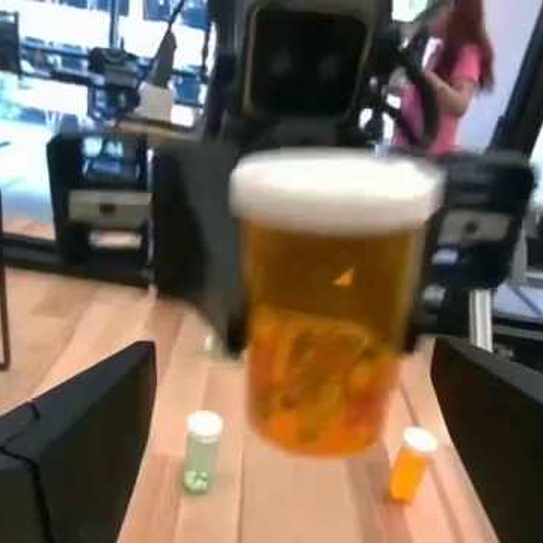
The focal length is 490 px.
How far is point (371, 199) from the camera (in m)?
0.096
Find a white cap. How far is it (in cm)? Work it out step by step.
Pixel: (315, 190)
Edges: (230, 185), (440, 197)
Size in the image = sqrt((440 - 230)^2 + (197 - 185)^2) = 210 px
Real size ≈ 4.5 cm
Depth = focal length * real size / size in the image = 490 * 4.5 / 210 = 10.5 cm
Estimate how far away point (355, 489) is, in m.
0.408
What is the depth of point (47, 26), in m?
3.660
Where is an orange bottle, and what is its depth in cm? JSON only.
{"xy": [420, 444], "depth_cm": 38.2}
